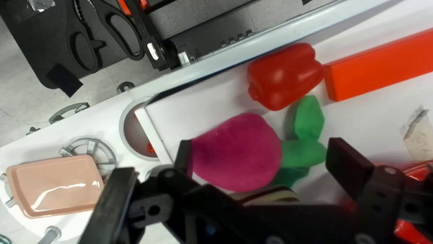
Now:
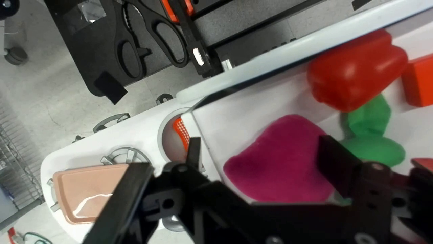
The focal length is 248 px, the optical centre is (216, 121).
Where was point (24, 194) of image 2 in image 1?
out of view
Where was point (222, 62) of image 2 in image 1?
[179, 54]
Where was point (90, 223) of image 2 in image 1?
[52, 217]
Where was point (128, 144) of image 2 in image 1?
[88, 134]
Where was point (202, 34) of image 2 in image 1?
[157, 28]
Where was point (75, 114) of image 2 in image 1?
[28, 103]
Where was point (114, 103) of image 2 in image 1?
[69, 95]
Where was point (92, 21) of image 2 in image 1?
[41, 10]
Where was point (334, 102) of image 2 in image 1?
[265, 102]
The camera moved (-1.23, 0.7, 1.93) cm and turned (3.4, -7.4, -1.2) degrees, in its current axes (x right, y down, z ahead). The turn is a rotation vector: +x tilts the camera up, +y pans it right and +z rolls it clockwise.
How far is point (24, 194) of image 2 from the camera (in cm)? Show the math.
Same point in image 1: out of view, so can't triangulate
Depth by eye ≈ 115.5 cm
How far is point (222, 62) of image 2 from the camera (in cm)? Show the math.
Same point in image 1: (179, 54)
Lens distortion: small
Without the rotation = (179, 54) rotated by (-3.4, 7.4, 1.2) degrees = (213, 70)
Parallax in x = 213 - 222 = -9 px, too small to triangulate
Depth by eye ≈ 32.8 cm
